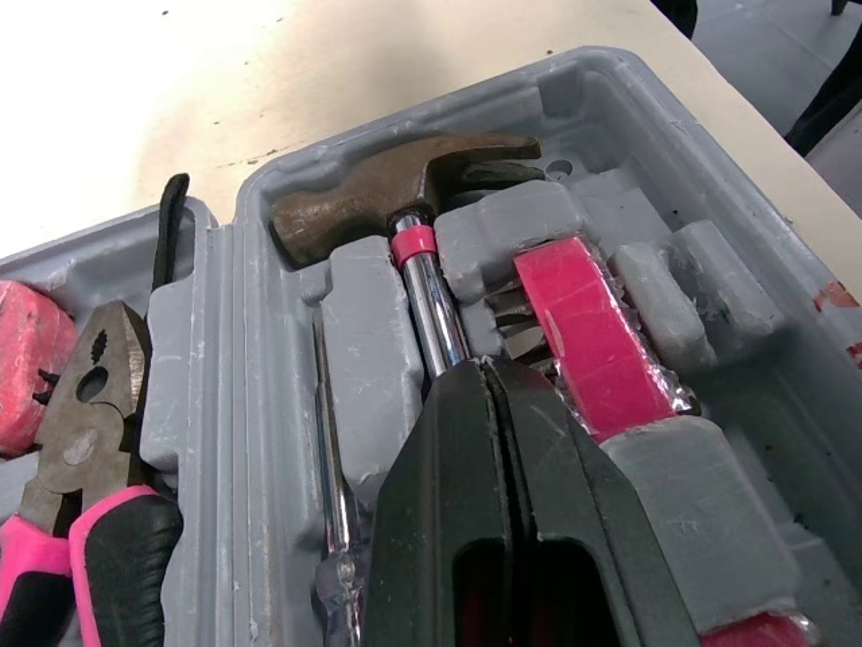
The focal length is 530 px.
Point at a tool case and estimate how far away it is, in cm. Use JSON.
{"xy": [741, 310], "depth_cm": 10.0}
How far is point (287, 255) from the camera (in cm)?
14.7
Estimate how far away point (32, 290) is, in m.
0.16
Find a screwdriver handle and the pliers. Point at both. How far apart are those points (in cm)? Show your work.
Screwdriver handle: at (124, 539), depth ~ 10.5 cm
Pliers: at (90, 538), depth ~ 10.6 cm
Difference across the image ~ 0.7 cm
Depth difference = 10.6 - 10.5 = 0.1 cm
Total distance = sqrt(difference across the image**2 + depth difference**2) = sqrt(0.7**2 + 0.1**2) = 0.7 cm
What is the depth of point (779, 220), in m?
0.10
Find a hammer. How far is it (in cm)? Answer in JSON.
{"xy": [393, 192], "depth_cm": 13.9}
